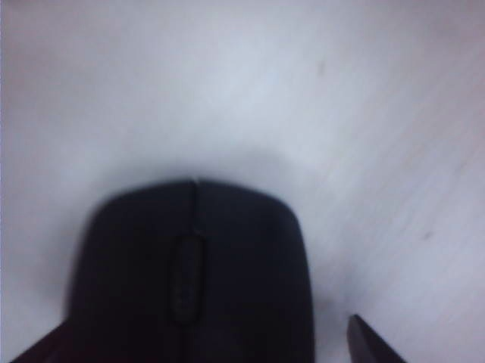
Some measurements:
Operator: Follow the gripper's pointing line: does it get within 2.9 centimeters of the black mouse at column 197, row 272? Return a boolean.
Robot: True
